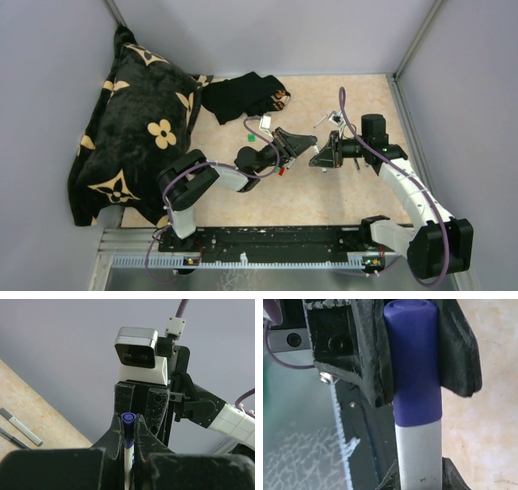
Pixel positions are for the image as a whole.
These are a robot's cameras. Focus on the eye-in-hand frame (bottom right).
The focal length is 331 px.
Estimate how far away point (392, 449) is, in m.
0.45
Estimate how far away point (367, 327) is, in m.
0.07
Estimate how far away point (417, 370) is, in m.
0.08
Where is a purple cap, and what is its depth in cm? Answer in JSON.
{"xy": [415, 356], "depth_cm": 7.5}
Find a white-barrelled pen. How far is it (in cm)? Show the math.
Pixel: (421, 485)
Opposite edges: (397, 449), (441, 448)
Apparent size = √((441 - 397)² + (449 - 448)²) = 44 px
Physical size ≈ 1.3 cm
Distance = focal length · physical size / apparent size = 331 · 1.3 / 44 = 9.8 cm
